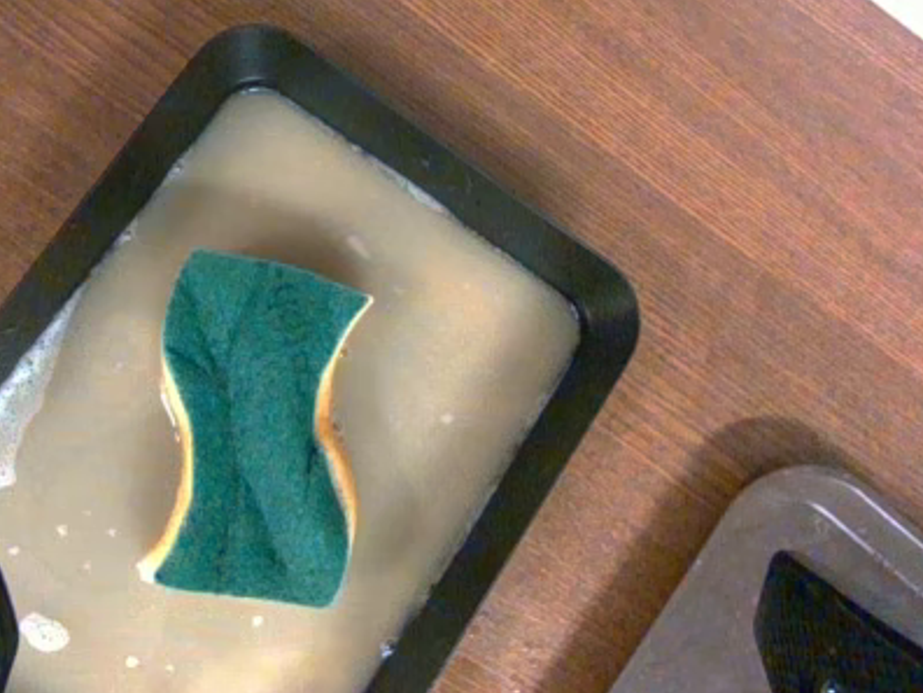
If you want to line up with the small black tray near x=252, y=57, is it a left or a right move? It's left for the small black tray.
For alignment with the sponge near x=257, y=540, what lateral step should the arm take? About 4.5 cm left.
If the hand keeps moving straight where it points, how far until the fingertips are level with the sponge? Approximately 12.7 cm.
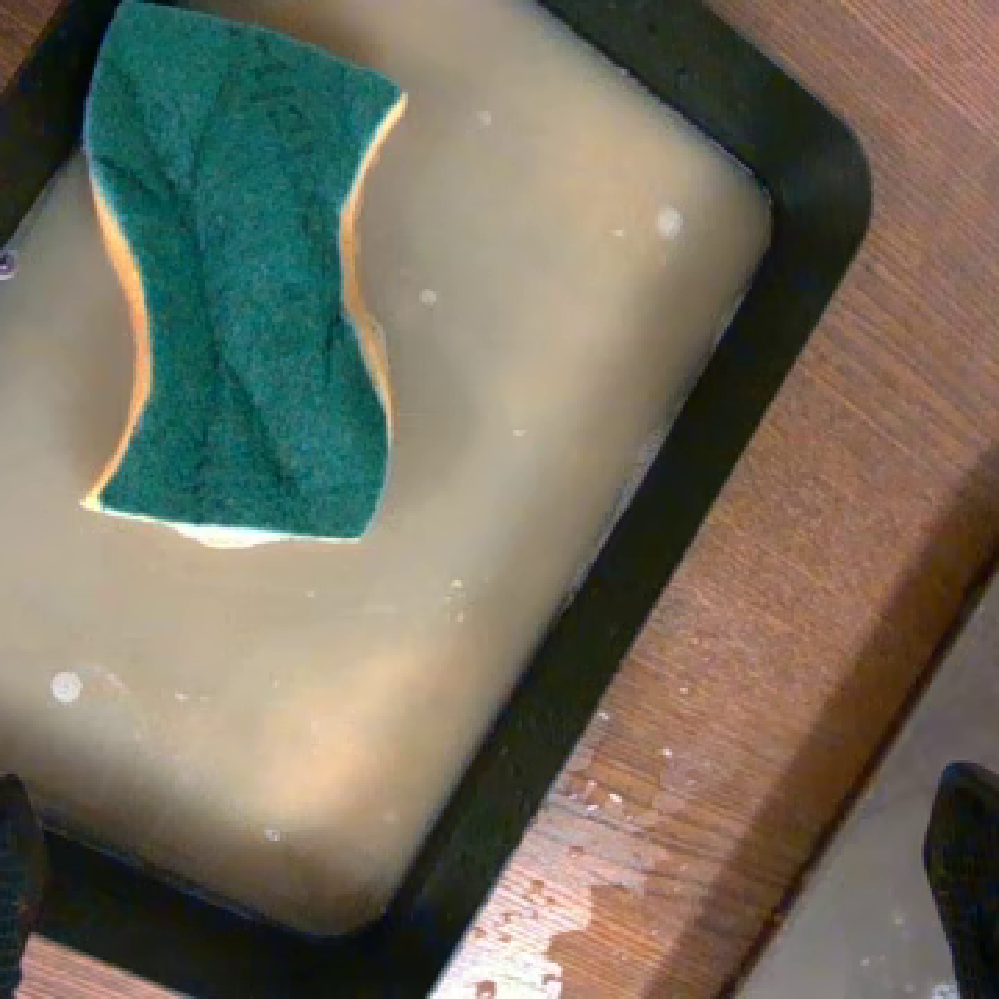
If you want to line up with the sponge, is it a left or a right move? It's left for the sponge.
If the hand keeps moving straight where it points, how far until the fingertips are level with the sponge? Approximately 14.6 cm.
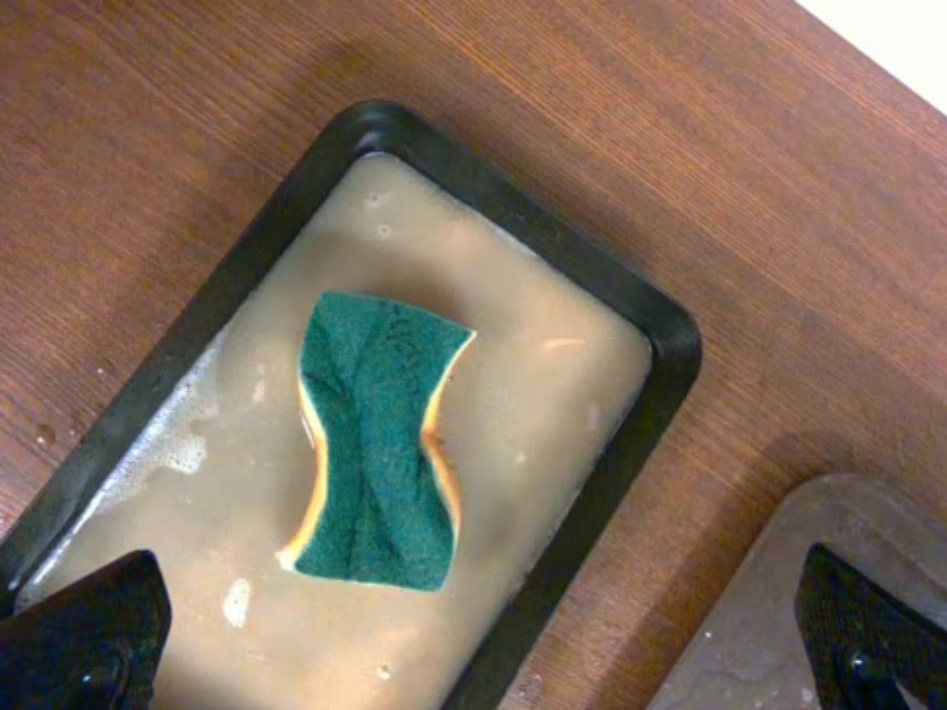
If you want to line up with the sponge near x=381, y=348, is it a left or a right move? It's left for the sponge.
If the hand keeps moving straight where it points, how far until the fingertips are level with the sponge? Approximately 16.5 cm.
